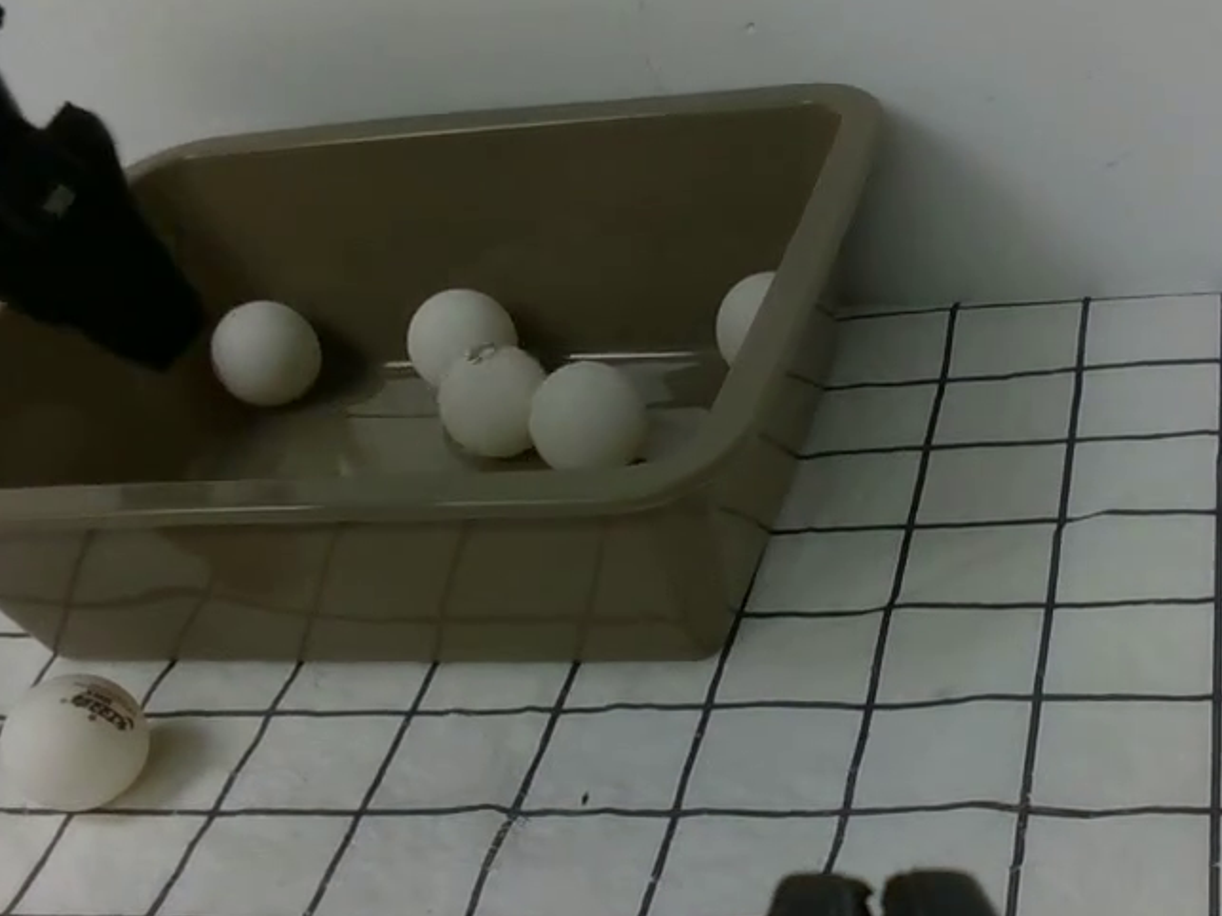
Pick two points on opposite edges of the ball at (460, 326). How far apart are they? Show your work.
Real size ≈ 3.7 cm
Edges: (410, 355), (498, 306)
Apparent size = √((498 − 410)² + (355 − 306)²) = 101 px
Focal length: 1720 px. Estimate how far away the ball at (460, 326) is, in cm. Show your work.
Distance = focal length × real size ÷ apparent size = 1720 × 3.7 ÷ 101 = 63.0 cm
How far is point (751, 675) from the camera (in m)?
0.505
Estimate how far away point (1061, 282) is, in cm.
62.5
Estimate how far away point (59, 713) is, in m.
0.504
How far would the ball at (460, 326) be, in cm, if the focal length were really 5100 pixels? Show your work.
Distance = focal length × real size ÷ apparent size = 5100 × 3.7 ÷ 101 = 186.8 cm
